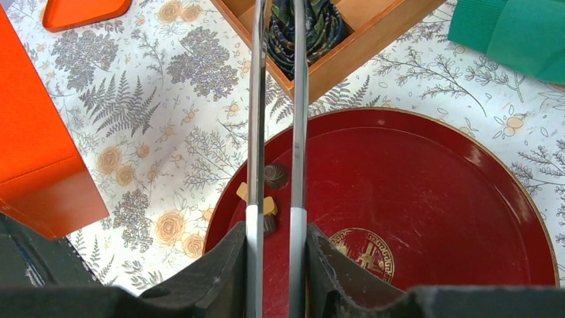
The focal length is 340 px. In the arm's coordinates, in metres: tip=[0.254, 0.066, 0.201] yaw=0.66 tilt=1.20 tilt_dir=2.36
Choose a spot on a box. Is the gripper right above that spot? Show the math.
Box: pixel (379, 15)
Spot straight below the gripper: (276, 230)
Error right in the image ≈ 0.057 m
Error up in the image ≈ 0.235 m
Image right, in the arm's axes = (cos(yaw), sin(yaw)) = (cos(0.66), sin(0.66)) = (0.790, 0.613)
Image up, in the arm's axes = (-sin(yaw), cos(yaw)) = (-0.613, 0.790)
Move = error right × image right + error up × image up = 0.057 × (0.790, 0.613) + 0.235 × (-0.613, 0.790) = (-0.099, 0.221) m
Target = tip + move = (0.254, 0.066) + (-0.099, 0.221) = (0.155, 0.287) m
Distance to move = √((-0.099)² + 0.221²) = 0.242 m
Lined up (within 0.02 m)? 0.242 ≥ 0.02, so no
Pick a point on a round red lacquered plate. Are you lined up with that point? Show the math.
Round red lacquered plate: pixel (418, 203)
Spot straight below the gripper: (276, 230)
Error right in the image ≈ 0.073 m
Error up in the image ≈ 0.053 m
Image right, in the arm's axes = (cos(yaw), sin(yaw)) = (cos(0.66), sin(0.66)) = (0.790, 0.613)
Image up, in the arm's axes = (-sin(yaw), cos(yaw)) = (-0.613, 0.790)
Move = error right × image right + error up × image up = 0.073 × (0.790, 0.613) + 0.053 × (-0.613, 0.790) = (0.025, 0.087) m
Target = tip + move = (0.254, 0.066) + (0.025, 0.087) = (0.279, 0.153) m
Distance to move = √(0.025² + 0.087²) = 0.091 m
Lined up (within 0.02 m)? 0.091 ≥ 0.02, so no
